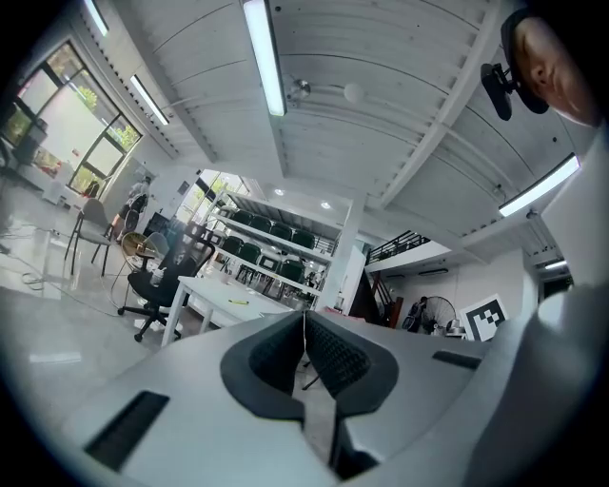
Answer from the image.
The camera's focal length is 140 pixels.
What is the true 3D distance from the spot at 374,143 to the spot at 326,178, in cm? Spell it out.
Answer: One hundred eighteen centimetres
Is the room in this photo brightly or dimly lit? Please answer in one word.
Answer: Brightly
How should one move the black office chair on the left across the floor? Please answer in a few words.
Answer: Roll it gently on its casters.
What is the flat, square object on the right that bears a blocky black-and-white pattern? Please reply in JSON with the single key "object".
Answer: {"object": "fiducial marker board"}
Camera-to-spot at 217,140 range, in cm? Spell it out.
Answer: Two hundred forty-eight centimetres
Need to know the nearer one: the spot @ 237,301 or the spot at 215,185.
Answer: The spot @ 237,301
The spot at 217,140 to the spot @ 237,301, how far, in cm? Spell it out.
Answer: Three hundred forty-three centimetres
